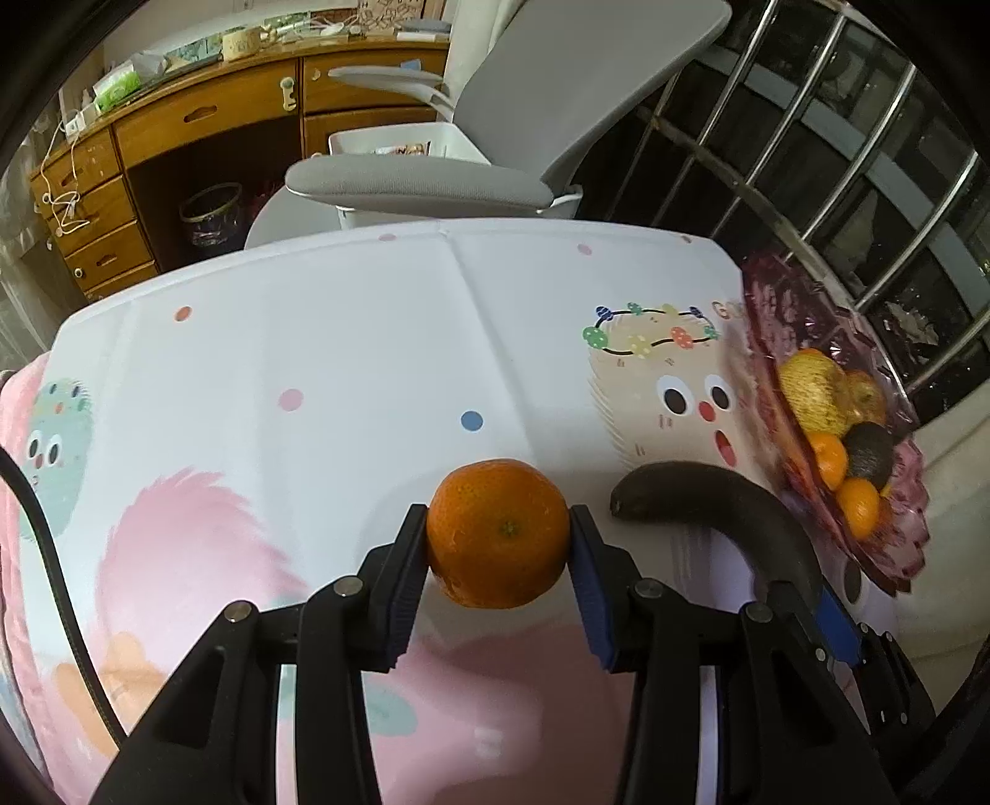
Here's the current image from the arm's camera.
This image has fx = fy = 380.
the grey office chair at x=434, y=180 depth (from camera): 0.253 meters.
the orange mandarin at x=499, y=534 width across: 0.040 meters.
the orange mandarin at x=499, y=534 vs the table at x=372, y=347 closest: The orange mandarin.
